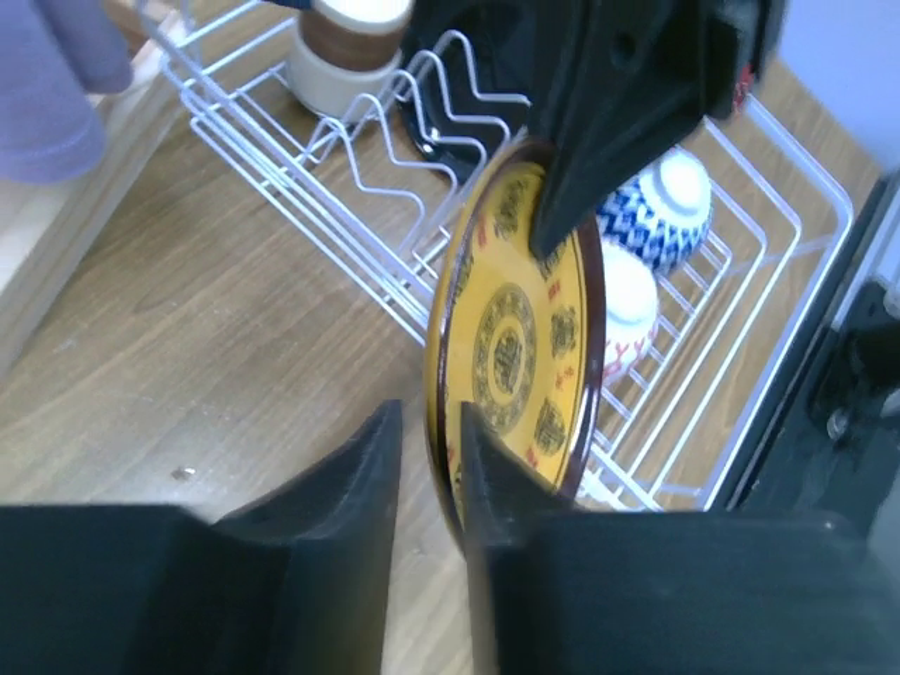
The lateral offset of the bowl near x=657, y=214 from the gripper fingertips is 15.9 cm right.
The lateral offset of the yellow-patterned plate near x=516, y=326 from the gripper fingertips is 3.1 cm right.
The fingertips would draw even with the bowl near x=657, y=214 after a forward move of 25.6 cm.
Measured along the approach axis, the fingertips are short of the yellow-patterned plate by 6.4 cm.
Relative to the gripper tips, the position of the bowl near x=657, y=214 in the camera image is higher.
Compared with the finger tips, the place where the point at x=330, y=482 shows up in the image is lower.
